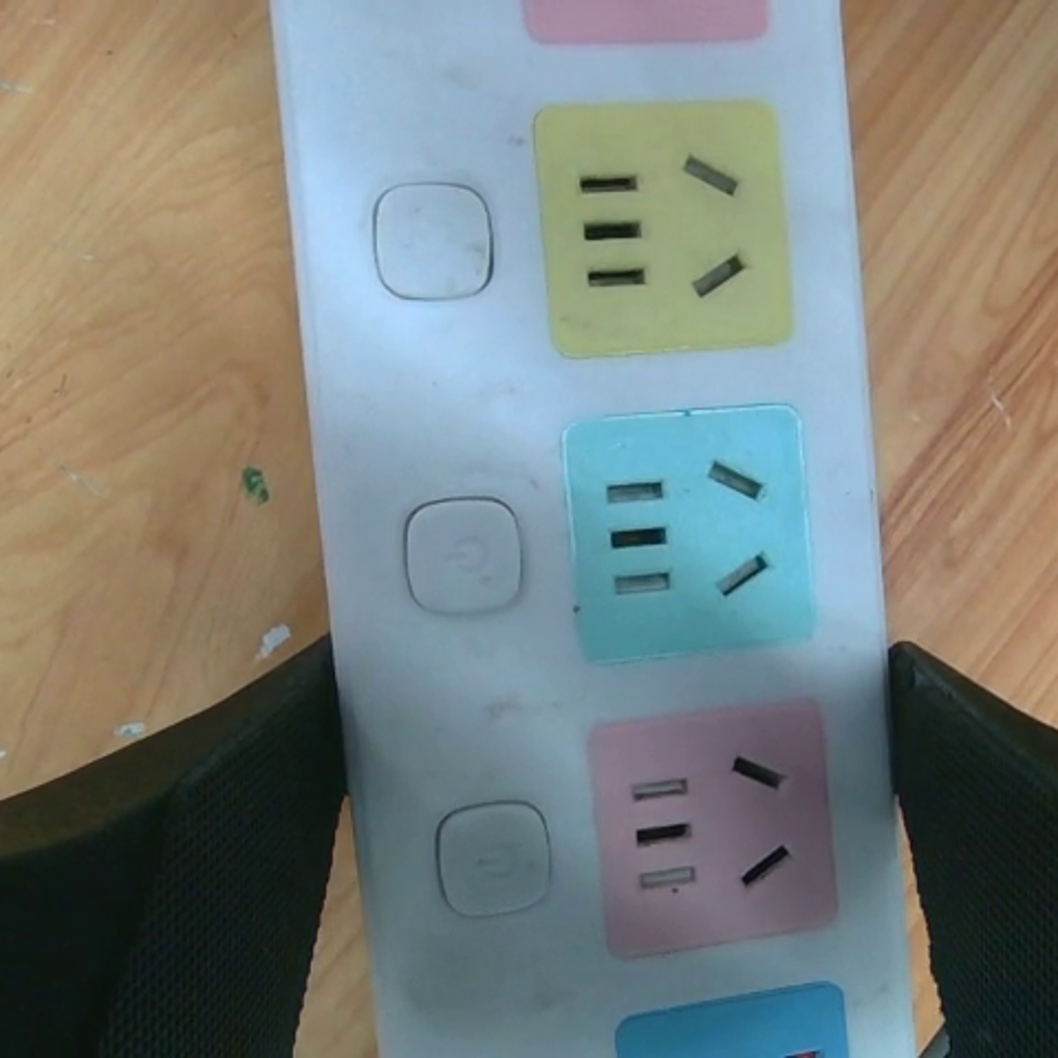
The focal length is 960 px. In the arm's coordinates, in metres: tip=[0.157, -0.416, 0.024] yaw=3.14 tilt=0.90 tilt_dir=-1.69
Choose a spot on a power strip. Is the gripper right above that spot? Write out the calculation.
Power strip: at (567, 159)
Spot straight below the gripper: (629, 657)
Error right in the image ~ -0.012 m
Error up in the image ~ 0.068 m
Image right, in the arm's axes = (cos(yaw), sin(yaw)) = (cos(3.14), sin(3.14)) = (-1.000, 0.002)
Image up, in the arm's axes = (-sin(yaw), cos(yaw)) = (-0.002, -1.000)
Move = error right * image right + error up * image up = -0.012 * (-1.000, 0.002) + 0.068 * (-0.002, -1.000) = (0.012, -0.068) m
Goal = tip + move = (0.157, -0.416) + (0.012, -0.068) = (0.169, -0.484) m
Length of the move = sqrt(0.012**2 + (-0.068)**2) = 0.069 m
Lined up (within 0.02 m)? 0.069 >= 0.02, so no
